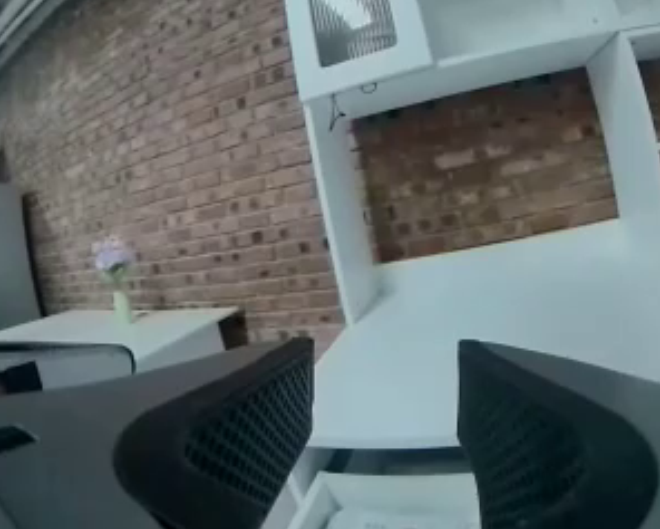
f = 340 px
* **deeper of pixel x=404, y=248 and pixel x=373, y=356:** pixel x=404, y=248
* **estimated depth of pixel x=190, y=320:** 1.147 m
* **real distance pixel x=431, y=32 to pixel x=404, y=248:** 0.621 m
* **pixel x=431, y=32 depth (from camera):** 0.724 m
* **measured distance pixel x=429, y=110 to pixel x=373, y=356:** 0.665 m
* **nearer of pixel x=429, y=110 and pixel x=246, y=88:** pixel x=429, y=110
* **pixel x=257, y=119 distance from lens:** 1.046 m
